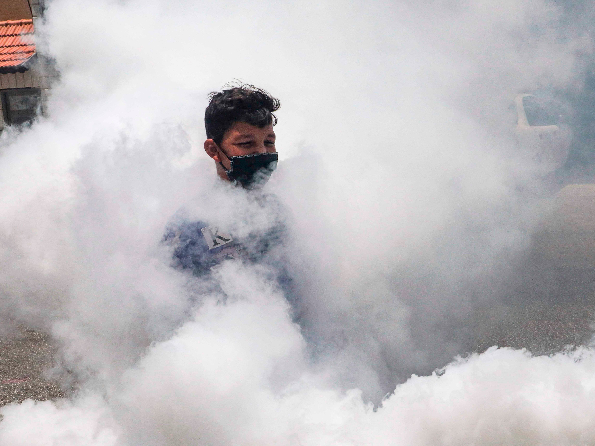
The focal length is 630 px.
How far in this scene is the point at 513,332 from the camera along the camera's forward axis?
342cm

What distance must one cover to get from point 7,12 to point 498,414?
37.8ft

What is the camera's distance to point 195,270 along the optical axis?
2092 mm

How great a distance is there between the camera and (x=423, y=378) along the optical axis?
203 centimetres

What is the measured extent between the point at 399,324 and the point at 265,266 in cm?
127

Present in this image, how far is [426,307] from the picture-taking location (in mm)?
3537

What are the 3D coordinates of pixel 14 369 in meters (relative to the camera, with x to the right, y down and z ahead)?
(-1.47, 0.76, 3.30)

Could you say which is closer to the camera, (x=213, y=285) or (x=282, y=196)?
(x=213, y=285)

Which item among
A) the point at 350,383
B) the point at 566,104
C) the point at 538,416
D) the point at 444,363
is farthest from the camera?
the point at 566,104

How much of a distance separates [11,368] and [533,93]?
4.77 metres

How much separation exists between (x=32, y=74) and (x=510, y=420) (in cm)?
943

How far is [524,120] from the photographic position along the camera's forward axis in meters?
5.45

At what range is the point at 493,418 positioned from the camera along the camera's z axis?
168 cm

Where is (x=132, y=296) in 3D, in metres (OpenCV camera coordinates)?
(-0.66, 0.29, 2.54)

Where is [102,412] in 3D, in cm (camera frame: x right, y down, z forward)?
(-70, 69, 229)

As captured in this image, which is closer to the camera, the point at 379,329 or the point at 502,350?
the point at 502,350

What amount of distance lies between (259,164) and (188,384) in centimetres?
85

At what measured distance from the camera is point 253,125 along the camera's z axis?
2.25 m

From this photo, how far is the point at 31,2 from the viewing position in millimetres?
7439

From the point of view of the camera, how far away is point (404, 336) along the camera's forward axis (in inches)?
123

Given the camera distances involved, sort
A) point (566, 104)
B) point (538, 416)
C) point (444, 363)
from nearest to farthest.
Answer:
point (538, 416) → point (444, 363) → point (566, 104)

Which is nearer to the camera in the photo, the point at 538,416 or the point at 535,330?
the point at 538,416

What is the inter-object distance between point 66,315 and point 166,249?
1503 mm
